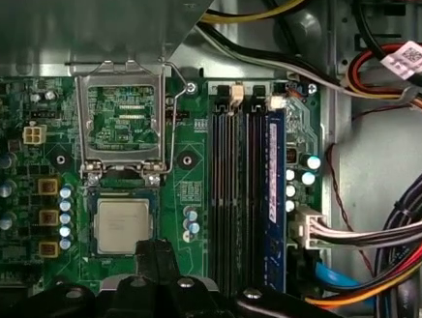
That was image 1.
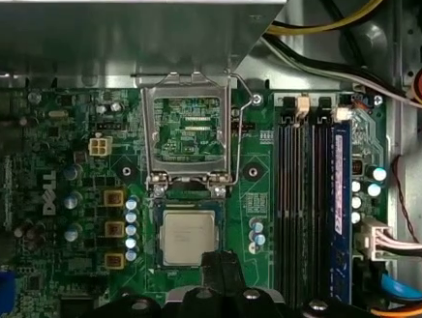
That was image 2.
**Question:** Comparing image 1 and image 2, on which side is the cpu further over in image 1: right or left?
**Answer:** left

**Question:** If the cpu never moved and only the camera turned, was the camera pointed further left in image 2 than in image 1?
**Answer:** yes

